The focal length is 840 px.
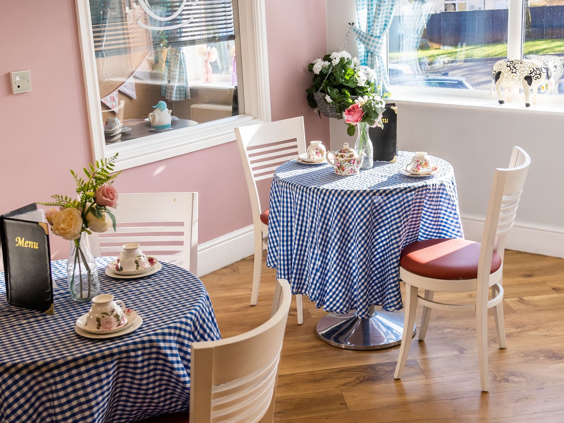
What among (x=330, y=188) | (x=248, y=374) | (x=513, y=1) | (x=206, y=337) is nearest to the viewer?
(x=248, y=374)

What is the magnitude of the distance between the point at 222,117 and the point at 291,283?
1928 mm

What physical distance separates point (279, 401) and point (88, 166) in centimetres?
159

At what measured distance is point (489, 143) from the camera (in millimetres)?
4904

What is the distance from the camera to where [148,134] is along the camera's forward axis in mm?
4552

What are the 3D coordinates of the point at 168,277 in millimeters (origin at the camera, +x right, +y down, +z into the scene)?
(-347, 205, 2605)

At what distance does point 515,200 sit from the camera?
10.8 feet

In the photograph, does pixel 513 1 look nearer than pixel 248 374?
No

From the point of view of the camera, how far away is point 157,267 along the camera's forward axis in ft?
8.72

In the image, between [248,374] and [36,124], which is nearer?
[248,374]

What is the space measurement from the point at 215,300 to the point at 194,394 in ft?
8.43

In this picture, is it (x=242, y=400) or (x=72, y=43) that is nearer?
(x=242, y=400)

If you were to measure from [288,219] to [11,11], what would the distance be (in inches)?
58.8

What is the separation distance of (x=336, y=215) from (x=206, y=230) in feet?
4.90

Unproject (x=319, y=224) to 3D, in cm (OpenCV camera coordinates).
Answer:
(16, 6, 352)

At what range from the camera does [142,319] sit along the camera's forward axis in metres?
2.28

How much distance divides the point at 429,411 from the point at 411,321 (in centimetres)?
40

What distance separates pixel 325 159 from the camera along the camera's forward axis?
3912 millimetres

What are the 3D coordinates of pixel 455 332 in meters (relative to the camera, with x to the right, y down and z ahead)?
(0.82, 0.57, 3.90)

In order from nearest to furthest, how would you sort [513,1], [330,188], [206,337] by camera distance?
1. [206,337]
2. [330,188]
3. [513,1]

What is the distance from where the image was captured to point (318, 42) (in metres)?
5.31

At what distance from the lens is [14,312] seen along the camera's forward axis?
241cm

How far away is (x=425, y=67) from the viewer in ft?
17.2
